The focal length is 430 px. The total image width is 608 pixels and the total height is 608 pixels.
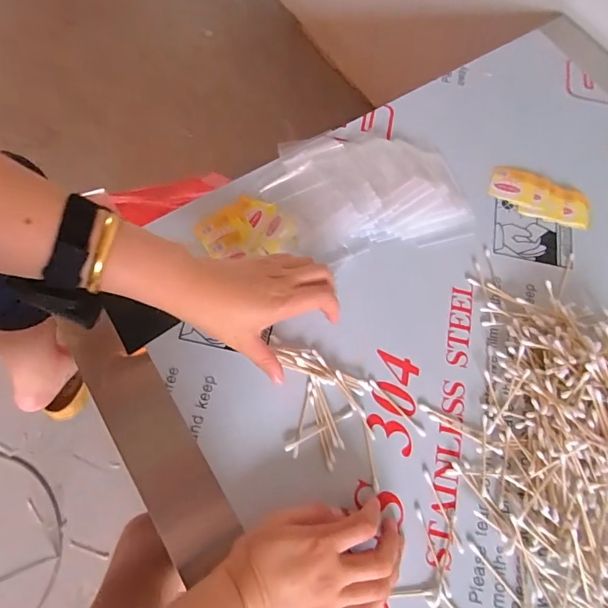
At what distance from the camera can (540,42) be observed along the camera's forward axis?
586 millimetres

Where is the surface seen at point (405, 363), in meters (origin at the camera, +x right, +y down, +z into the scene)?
(0.103, 0.061, 0.436)

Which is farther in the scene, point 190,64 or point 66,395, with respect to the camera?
point 190,64

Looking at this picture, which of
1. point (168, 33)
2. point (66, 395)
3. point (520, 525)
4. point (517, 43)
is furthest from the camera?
point (168, 33)

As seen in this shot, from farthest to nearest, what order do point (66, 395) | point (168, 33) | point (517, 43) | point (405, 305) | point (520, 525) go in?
point (168, 33) > point (66, 395) > point (517, 43) > point (405, 305) > point (520, 525)

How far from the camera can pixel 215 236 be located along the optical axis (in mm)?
464

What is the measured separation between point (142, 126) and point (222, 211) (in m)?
1.224

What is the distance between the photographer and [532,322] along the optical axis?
1.460 feet

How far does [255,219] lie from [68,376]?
1.728 feet

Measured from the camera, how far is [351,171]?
0.485 metres

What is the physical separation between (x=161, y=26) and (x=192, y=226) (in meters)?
1.172

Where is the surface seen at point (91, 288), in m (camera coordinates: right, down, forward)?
(-0.164, -0.012, 0.330)

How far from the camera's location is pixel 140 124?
1481 millimetres

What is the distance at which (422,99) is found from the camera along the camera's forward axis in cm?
57.6

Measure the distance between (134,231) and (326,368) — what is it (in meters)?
0.215

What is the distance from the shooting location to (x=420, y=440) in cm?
40.9

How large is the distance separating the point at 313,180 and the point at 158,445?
520 millimetres

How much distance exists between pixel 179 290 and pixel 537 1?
4.203 ft

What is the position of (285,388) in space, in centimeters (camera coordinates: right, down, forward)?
(-1.8, 8.3, 42.0)

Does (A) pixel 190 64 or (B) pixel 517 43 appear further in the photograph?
(A) pixel 190 64

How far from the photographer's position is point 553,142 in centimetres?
59.0

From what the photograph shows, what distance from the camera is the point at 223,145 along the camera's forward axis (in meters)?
1.530

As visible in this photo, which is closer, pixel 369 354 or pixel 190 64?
pixel 369 354
